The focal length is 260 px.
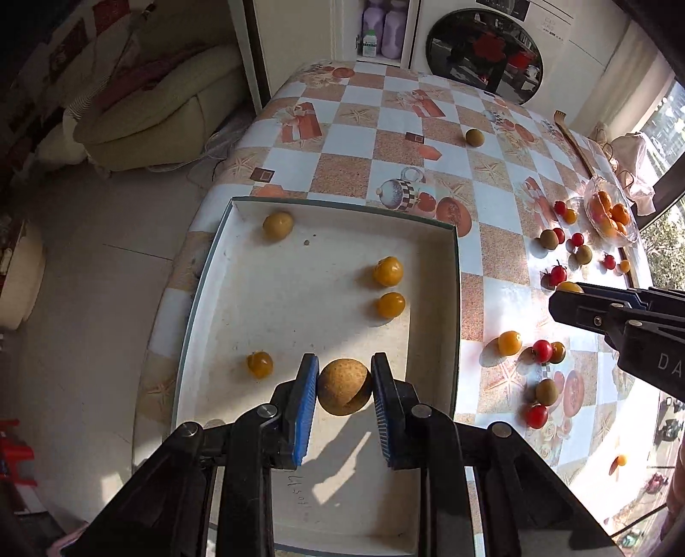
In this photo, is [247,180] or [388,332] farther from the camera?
[247,180]

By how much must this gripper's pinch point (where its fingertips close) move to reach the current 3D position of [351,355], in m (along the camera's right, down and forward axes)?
(0.006, 0.016, 0.079)

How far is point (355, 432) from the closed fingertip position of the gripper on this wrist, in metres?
0.096

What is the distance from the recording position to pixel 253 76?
0.743m

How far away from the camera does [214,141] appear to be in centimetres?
100.1

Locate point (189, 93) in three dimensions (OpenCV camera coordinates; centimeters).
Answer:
(-51.7, -66.2, 57.4)

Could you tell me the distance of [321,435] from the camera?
0.614ft

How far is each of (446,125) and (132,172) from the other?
1.623 meters

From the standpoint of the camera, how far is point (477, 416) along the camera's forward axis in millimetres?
195

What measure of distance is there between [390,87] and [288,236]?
0.348 meters

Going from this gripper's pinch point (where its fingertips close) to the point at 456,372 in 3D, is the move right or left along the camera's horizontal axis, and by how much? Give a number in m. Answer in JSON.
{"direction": "right", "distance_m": 0.082}

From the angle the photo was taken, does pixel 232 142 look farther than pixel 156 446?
Yes

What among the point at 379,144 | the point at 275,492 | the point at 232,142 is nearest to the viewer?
the point at 275,492

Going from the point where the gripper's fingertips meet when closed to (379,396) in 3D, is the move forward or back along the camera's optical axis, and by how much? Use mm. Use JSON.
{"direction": "back", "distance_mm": 42}

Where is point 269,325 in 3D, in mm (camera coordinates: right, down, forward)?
(-63, 28, 216)

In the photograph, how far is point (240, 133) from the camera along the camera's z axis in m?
1.071

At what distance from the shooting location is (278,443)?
65 mm

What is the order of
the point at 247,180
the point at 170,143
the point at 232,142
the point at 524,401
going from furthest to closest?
the point at 232,142 → the point at 170,143 → the point at 247,180 → the point at 524,401

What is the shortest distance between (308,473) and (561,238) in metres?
0.370

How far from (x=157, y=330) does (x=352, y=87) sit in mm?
454

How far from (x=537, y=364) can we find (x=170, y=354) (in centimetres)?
35.9

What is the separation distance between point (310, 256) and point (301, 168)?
12.0cm

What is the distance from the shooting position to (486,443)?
0.200 feet

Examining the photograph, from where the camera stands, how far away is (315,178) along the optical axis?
276 mm

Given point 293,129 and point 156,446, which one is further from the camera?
point 293,129

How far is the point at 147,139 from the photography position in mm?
728

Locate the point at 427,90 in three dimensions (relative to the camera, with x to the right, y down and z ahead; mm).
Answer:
(150, -365, 358)
